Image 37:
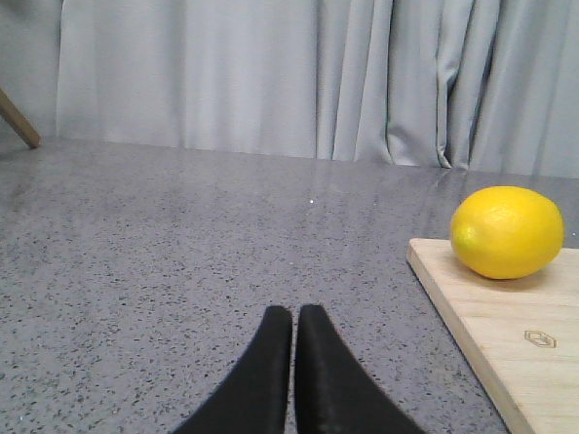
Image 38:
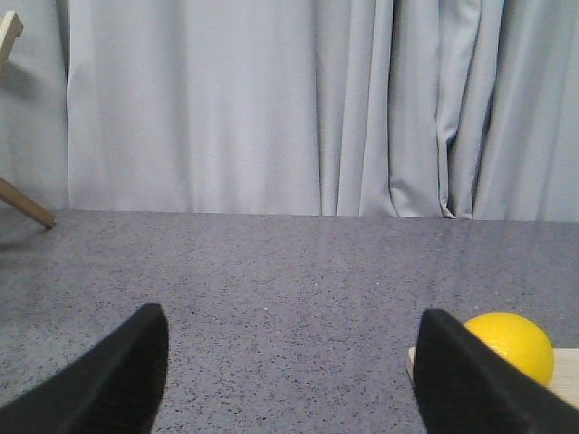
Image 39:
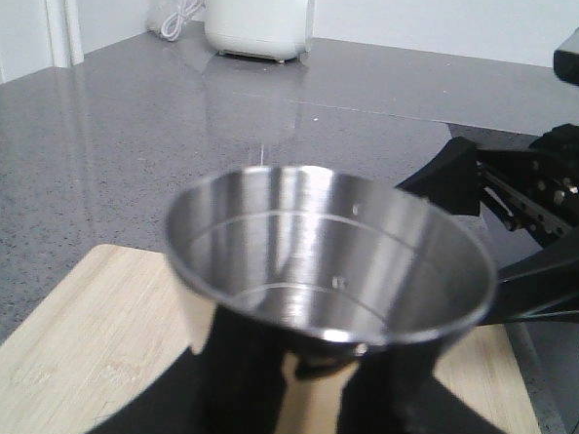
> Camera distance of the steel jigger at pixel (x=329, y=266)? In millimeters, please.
99 mm
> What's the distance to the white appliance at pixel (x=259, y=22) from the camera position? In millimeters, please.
883 mm
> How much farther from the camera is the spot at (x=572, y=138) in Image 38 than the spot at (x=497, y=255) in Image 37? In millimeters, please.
390 mm
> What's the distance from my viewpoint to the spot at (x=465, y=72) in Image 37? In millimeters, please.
665 mm
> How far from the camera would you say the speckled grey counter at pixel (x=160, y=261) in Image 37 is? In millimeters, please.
368 mm
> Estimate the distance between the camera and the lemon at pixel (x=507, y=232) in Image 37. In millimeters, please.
311 mm
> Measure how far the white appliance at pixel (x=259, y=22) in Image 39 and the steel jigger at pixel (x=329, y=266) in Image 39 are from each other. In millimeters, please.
869 mm
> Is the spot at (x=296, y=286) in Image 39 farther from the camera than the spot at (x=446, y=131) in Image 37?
No
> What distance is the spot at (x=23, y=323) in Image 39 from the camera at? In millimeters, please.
269 mm
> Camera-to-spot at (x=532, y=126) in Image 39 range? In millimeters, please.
748 mm
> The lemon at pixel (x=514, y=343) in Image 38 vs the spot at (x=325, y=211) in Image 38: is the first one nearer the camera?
Yes
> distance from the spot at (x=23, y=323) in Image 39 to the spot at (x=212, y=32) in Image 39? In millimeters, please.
768 mm
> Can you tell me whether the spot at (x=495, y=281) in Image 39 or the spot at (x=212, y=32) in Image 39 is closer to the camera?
The spot at (x=495, y=281) in Image 39
